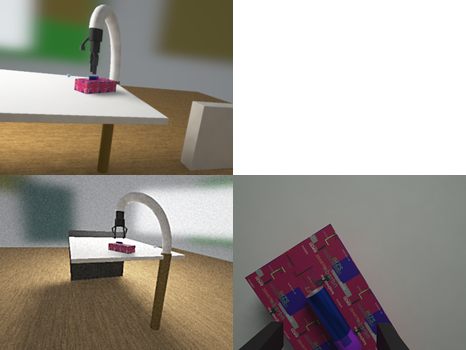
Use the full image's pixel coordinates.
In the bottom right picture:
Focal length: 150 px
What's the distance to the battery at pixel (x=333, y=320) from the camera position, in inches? 5.3 inches
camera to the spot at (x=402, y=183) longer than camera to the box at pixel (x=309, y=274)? yes
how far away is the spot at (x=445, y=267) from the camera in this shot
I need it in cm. 22.2 centimetres
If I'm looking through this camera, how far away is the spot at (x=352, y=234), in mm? 210 millimetres
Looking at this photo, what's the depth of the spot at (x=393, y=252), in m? 0.216 metres
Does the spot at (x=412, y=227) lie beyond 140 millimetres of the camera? yes
